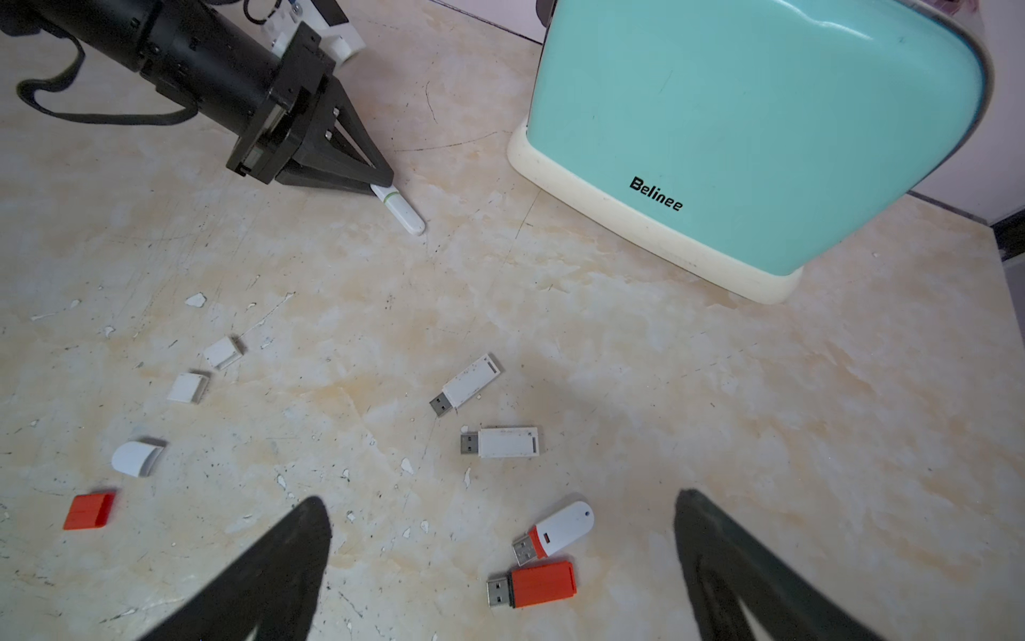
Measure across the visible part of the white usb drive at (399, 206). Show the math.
True size ≈ 5.2 cm
Edges: (380, 185), (422, 232)
Size in pixels = √((422 − 380)² + (232 − 185)²) = 63 px
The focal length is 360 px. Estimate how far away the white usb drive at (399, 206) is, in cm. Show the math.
Distance = focal length × true size ÷ size in pixels = 360 × 5.2 ÷ 63 = 29.7 cm
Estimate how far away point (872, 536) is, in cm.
25.2
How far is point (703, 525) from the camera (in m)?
0.084
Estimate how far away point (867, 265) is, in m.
0.355
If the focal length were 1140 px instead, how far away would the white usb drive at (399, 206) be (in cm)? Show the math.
Distance = focal length × true size ÷ size in pixels = 1140 × 5.2 ÷ 63 = 94.1 cm
